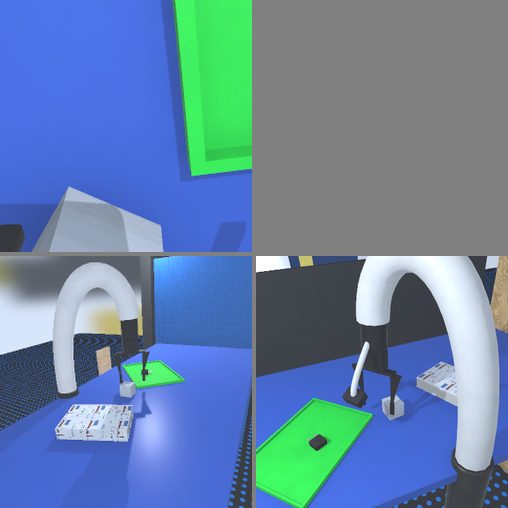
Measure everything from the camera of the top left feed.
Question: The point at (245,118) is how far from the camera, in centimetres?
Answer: The camera is 13 cm from the point at (245,118).

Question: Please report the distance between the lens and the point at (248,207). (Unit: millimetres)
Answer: That's 152 mm.

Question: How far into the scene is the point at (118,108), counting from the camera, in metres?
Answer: I'd say 0.13 m.

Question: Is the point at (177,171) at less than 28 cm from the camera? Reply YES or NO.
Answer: YES.

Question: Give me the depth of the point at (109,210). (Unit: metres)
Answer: Its depth is about 0.15 m.

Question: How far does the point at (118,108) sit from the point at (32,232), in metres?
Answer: They're about 0.07 m apart.

